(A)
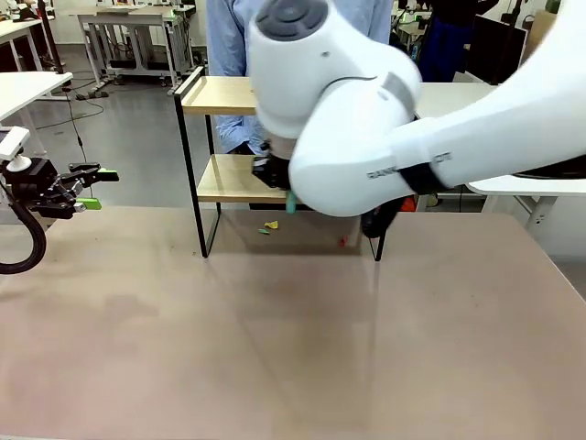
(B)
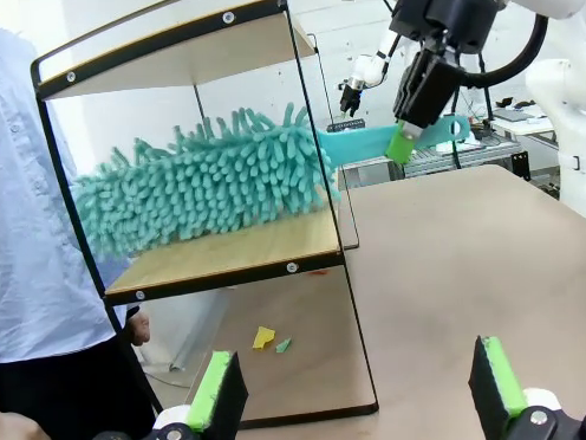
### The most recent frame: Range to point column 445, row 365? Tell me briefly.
The depth is 0.382 metres.

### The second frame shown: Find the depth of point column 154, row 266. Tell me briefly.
0.365 metres from the camera.

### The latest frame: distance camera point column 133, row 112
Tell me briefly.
Around 2.271 metres.

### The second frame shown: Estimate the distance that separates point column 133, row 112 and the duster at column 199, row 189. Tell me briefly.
2.134 metres

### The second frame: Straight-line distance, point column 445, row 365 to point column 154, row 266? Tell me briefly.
About 0.289 metres apart.

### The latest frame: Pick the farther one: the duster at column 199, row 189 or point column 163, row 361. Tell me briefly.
Point column 163, row 361.

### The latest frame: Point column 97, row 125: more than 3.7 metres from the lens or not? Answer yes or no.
No.

